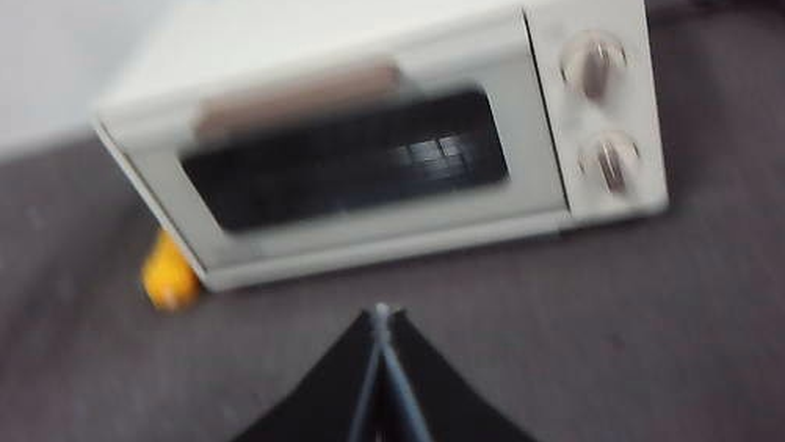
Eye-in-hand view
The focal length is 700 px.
- How far am I from the oven at (390,83), measured at the fingertips? Round it.
- 12 in
